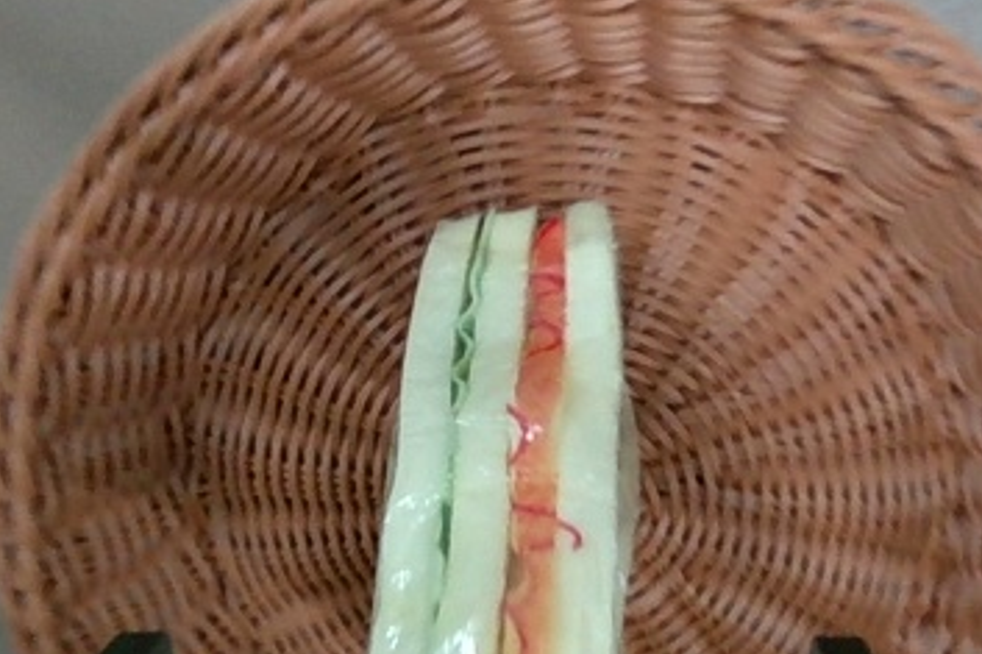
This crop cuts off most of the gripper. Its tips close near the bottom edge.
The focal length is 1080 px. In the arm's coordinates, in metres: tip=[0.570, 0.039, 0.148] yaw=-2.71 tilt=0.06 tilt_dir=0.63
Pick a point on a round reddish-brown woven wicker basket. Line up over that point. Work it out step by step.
Round reddish-brown woven wicker basket: at (911, 321)
Spot straight below the gripper: (539, 503)
Error right in the picture ≈ 0.094 m
Error up in the picture ≈ 0.024 m
Picture right, in the arm's axes = (cos(yaw), sin(yaw)) = (cos(-2.71), sin(-2.71)) = (-0.908, -0.418)
Picture up, in the arm's axes = (-sin(yaw), cos(yaw)) = (0.418, -0.908)
Move = error right × picture right + error up × picture up = 0.094 × (-0.908, -0.418) + 0.024 × (0.418, -0.908) = (-0.075, -0.061) m
New position = tip + move = (0.570, 0.039) + (-0.075, -0.061) = (0.495, -0.022) m
Length of the move = √((-0.075)² + (-0.061)²) = 0.097 m
Lined up before the move (within 0.02 m)? 0.097 ≥ 0.02, so no
